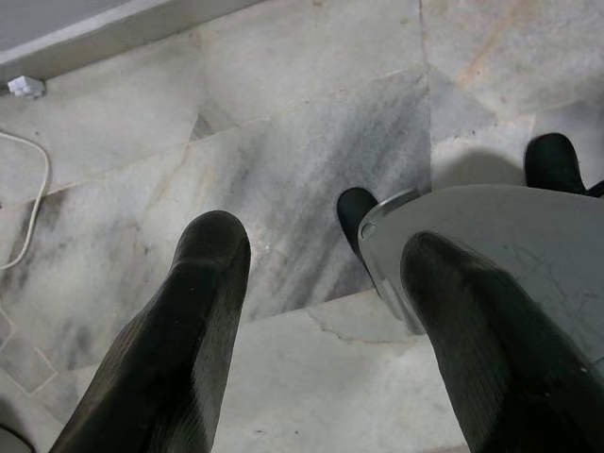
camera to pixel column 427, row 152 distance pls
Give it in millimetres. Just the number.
610

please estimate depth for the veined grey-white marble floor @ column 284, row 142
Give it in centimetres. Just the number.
63.0

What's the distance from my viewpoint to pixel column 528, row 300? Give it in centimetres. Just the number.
6.7

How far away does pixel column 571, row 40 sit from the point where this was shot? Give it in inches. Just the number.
22.7

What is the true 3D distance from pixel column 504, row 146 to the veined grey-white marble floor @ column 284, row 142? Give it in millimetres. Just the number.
349

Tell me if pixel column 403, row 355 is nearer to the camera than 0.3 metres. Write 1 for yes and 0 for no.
0

